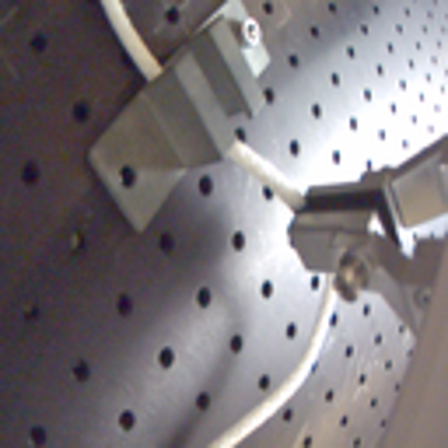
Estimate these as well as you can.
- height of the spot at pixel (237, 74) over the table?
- 1.1 inches.
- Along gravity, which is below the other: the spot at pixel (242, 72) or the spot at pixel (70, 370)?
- The spot at pixel (70, 370).
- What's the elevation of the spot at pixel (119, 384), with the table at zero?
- 0.0 inches.
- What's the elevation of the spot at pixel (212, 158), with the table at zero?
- 0.9 inches.
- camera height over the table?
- 5.0 inches.
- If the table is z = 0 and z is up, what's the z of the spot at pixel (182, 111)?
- 0.9 inches.
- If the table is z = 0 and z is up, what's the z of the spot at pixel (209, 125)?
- 1.1 inches.
